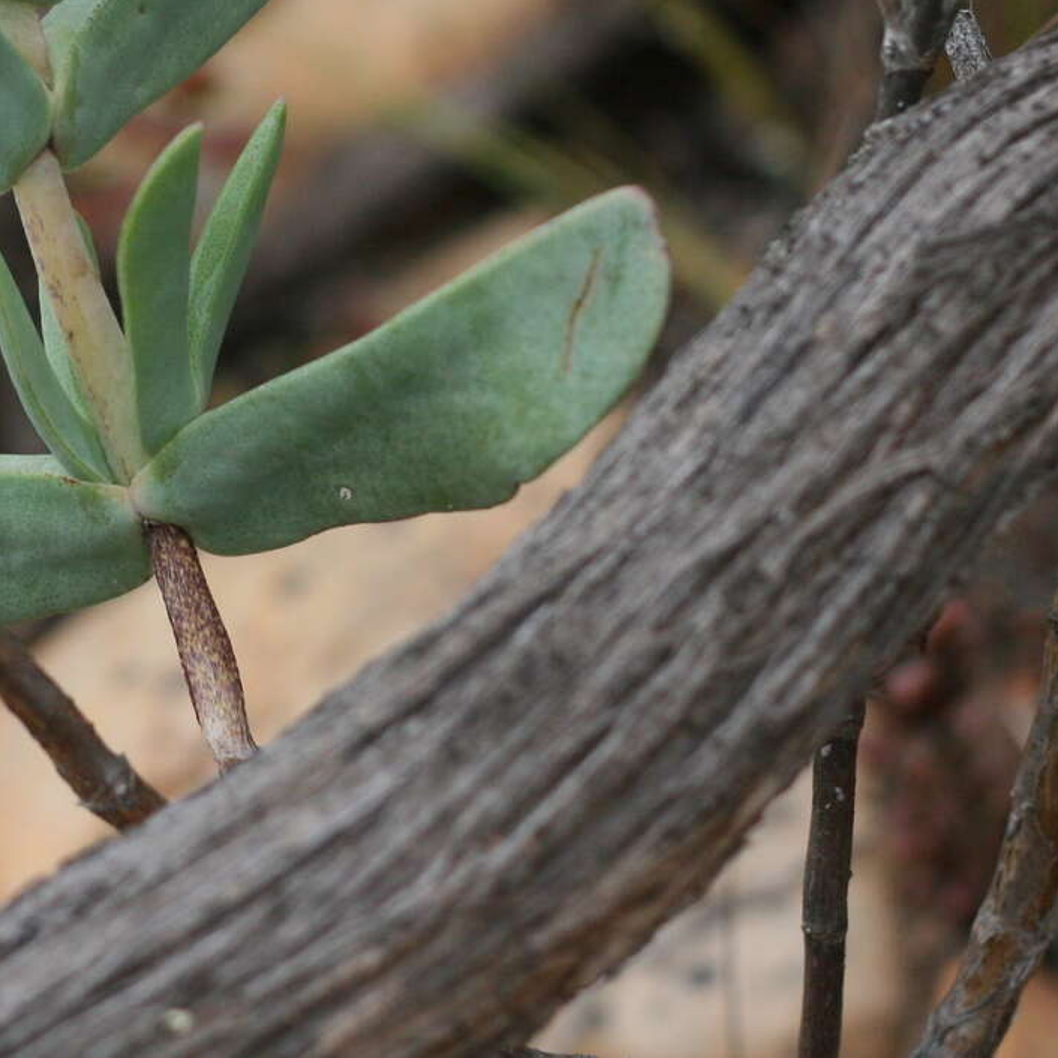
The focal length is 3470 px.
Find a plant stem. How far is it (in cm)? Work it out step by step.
Pixel: (129, 454)
Opposite edges: (6, 20), (240, 756)
Span in the image = √((240 - 6)² + (756 - 20)²) = 772 px
Physical span ≈ 4.4 cm
Distance from the camera = focal length · physical span / span in the image = 3470 · 4.4 / 772 = 19.8 cm
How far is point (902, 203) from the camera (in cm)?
18.6
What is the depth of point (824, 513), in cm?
17.7
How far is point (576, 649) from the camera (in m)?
0.175
